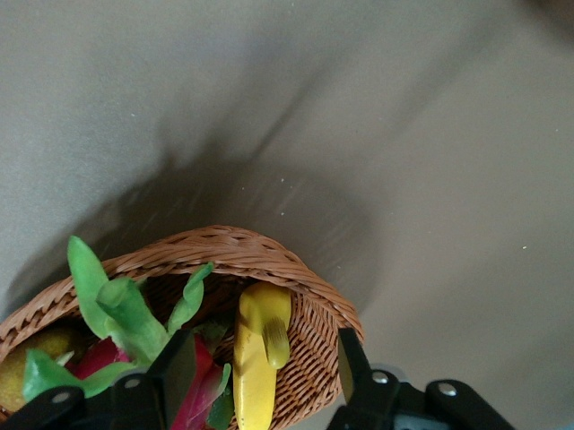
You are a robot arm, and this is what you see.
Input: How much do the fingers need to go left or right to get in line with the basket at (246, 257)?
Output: Left: 14 millimetres
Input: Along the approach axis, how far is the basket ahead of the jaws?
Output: 43 millimetres
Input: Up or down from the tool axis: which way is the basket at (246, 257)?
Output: Up
